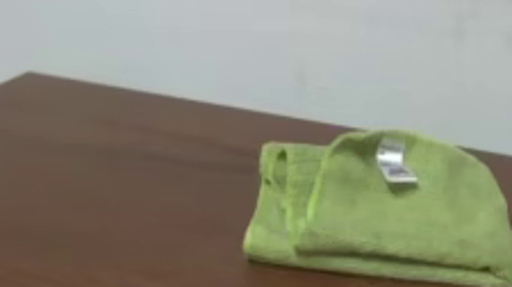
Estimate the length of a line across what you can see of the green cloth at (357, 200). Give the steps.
Physical span ≈ 15.9 cm
Edges: (261, 191), (505, 216)
Span in pixels = √((505 - 261)² + (216 - 191)²) = 245 px
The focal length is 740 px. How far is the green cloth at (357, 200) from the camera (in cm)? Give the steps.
Distance from the camera = focal length × physical span / span in pixels = 740 × 15.9 / 245 = 48.0 cm
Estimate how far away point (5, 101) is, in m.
0.68
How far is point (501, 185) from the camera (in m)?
0.58
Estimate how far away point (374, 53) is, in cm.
66.0
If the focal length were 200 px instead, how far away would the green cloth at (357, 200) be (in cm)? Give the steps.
Distance from the camera = focal length × physical span / span in pixels = 200 × 15.9 / 245 = 13.0 cm
